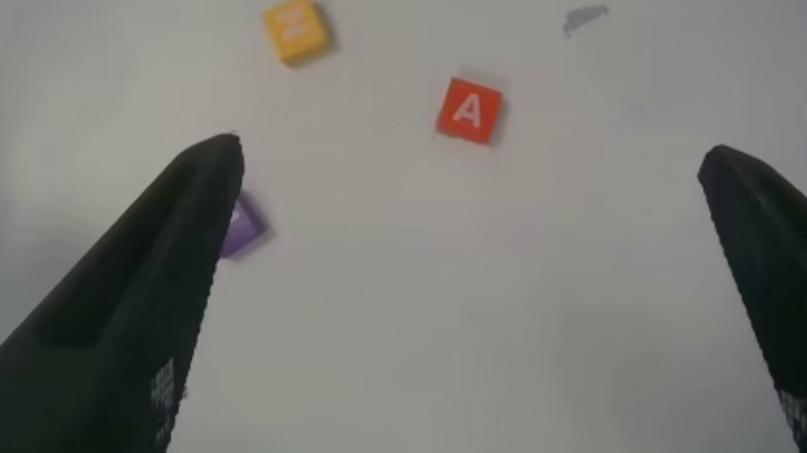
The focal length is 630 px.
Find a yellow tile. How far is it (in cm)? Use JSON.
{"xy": [296, 29], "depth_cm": 34.7}
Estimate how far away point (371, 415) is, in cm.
34.9
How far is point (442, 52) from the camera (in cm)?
36.2
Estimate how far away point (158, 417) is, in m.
0.089
